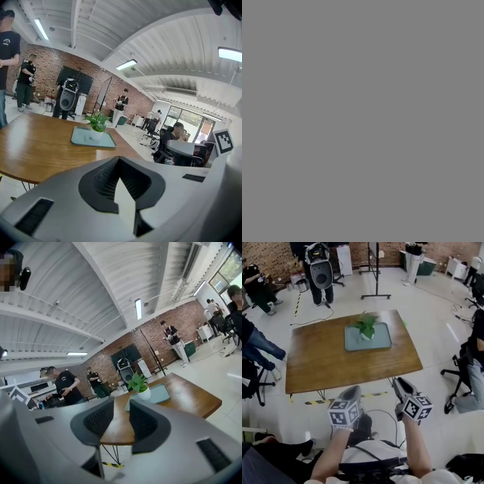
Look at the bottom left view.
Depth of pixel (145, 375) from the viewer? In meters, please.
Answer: Somewhere near 3.069 m.
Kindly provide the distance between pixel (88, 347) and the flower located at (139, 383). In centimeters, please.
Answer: Around 415.9 cm, point to point.
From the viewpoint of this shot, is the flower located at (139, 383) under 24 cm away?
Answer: no
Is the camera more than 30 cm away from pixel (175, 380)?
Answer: yes
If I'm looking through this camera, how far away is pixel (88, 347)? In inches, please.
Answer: 156.5 in.
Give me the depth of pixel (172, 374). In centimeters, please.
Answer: Its depth is about 63.0 cm.
